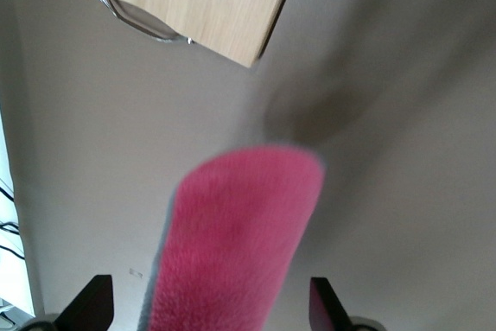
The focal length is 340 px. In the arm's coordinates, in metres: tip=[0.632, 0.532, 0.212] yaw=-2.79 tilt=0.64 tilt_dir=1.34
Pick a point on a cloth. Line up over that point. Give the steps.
Cloth: at (234, 247)
Where the gripper would land: (240, 231)
Offset right in the image: about 0.000 m
Offset up in the image: about -0.004 m
Image right, in the arm's axes = (cos(yaw), sin(yaw)) = (cos(-2.79), sin(-2.79)) = (-0.939, -0.344)
Image up, in the arm's axes = (-sin(yaw), cos(yaw)) = (0.344, -0.939)
Move = offset right * image right + offset up * image up = 0.000 * (-0.939, -0.344) + (-0.004) * (0.344, -0.939) = (-0.001, 0.004) m
New position = tip + move = (0.632, 0.532) + (-0.001, 0.004) = (0.631, 0.536) m
Distance to move = sqrt((-0.001)^2 + 0.004^2) = 0.004 m
Lined up before the move (within 0.02 m)? 0.004 < 0.02, so yes
